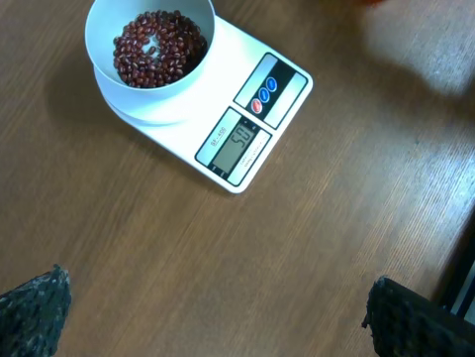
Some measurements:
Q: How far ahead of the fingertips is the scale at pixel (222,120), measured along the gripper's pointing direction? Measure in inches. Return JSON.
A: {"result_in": 10.2}
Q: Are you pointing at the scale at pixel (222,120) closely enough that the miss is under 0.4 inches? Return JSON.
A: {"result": false}
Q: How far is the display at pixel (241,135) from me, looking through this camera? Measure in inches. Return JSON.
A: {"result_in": 13.3}
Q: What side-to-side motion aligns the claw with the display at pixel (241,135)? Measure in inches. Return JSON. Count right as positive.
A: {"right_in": 0.7}
